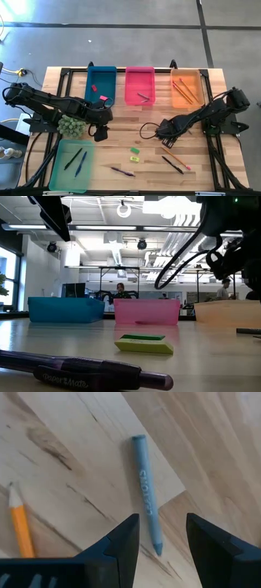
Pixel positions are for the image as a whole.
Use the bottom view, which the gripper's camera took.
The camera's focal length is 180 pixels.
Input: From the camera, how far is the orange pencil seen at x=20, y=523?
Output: Somewhere near 12.2 cm.
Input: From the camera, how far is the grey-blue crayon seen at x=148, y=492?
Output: Somewhere near 11.4 cm.
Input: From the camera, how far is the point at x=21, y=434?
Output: Somewhere near 10.4 cm.
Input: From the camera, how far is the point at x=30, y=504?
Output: Somewhere near 12.0 cm.
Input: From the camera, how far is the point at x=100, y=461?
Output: Somewhere near 11.0 cm.
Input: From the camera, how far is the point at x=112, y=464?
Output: Somewhere near 11.0 cm.
